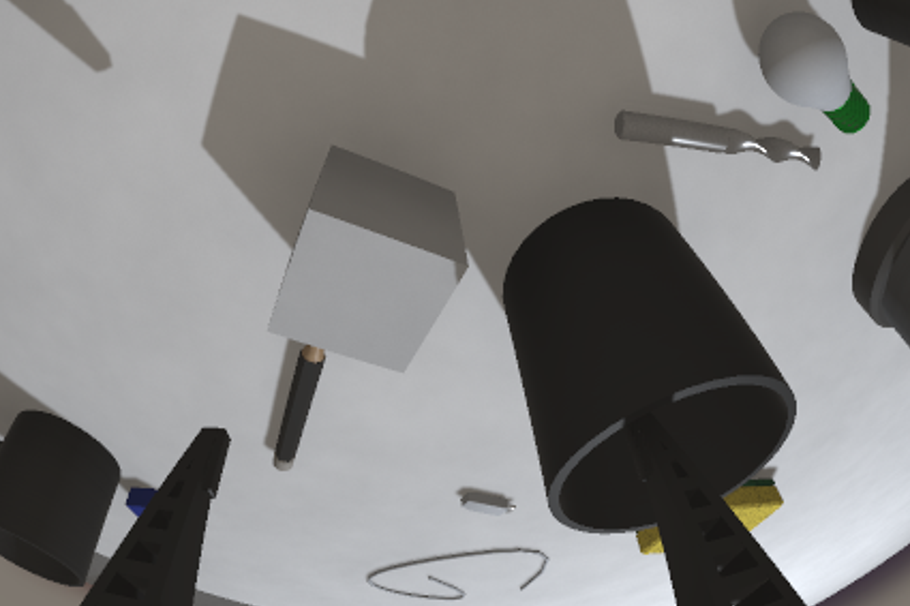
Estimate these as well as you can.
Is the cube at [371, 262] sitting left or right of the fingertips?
left
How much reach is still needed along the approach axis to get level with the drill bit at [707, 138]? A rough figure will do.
roughly 7 cm
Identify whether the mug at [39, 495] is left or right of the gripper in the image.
left
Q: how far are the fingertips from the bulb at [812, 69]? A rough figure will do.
roughly 15 cm
